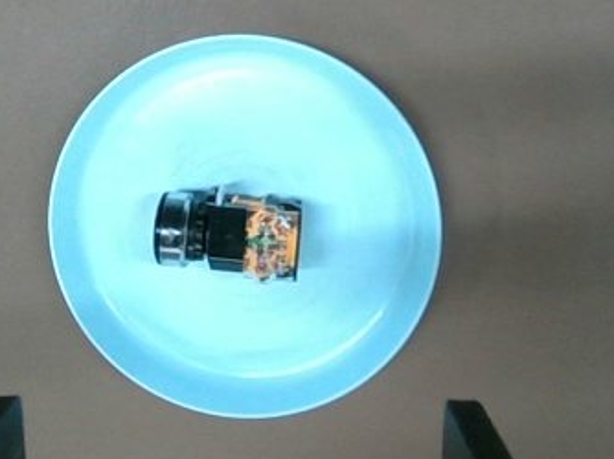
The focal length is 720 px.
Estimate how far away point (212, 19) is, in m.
0.340
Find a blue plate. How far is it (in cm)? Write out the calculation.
Position in the image: (254, 114)
Edge pixels: (48, 225), (440, 225)
Apparent span = 440 - 48 = 392 px
Physical span ≈ 18.6 cm
Distance = focal length · physical span / apparent span = 720 · 18.6 / 392 = 34.2 cm
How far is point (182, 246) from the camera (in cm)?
32.4
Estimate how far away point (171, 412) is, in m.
0.375
